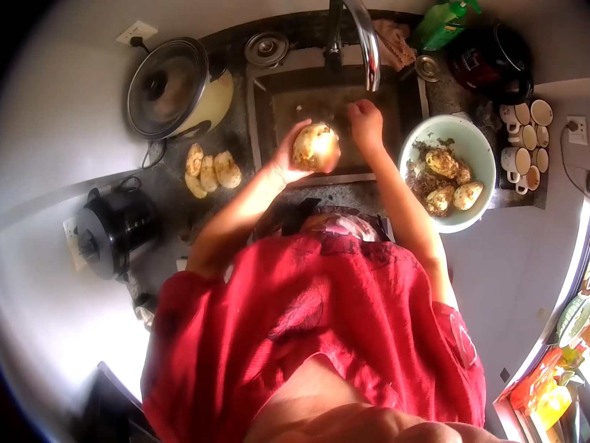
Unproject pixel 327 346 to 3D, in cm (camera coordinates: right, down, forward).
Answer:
(2.6, 11.0, 17.5)

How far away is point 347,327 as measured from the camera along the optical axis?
0.205 metres

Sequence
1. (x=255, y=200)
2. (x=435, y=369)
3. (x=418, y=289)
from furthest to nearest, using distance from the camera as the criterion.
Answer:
(x=255, y=200), (x=418, y=289), (x=435, y=369)

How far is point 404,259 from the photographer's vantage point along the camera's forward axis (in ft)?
0.908

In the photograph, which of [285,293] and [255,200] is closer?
[285,293]

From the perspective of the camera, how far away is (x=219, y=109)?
493 mm

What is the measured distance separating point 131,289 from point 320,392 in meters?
0.924

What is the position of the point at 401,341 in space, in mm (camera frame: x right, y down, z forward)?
(105, 123, 188)

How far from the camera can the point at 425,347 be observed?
0.601 ft

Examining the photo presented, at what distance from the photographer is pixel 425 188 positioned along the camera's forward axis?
1.743 feet

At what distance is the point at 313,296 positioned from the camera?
228mm

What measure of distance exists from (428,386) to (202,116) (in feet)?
1.964

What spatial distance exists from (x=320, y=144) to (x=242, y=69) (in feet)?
1.298

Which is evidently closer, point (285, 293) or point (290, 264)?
point (285, 293)

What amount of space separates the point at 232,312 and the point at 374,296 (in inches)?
5.67

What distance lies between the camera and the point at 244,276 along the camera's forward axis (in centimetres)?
24.8

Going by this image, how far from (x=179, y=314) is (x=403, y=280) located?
10.35 inches

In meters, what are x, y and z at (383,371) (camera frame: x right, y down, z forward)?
(0.075, 0.133, 0.156)

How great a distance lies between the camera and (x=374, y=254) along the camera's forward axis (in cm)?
28.3

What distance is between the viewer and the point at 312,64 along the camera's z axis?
1.597ft

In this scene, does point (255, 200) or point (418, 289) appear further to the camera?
point (255, 200)

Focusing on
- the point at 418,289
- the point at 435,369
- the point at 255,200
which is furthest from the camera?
the point at 255,200

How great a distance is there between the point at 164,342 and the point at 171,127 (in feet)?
1.333
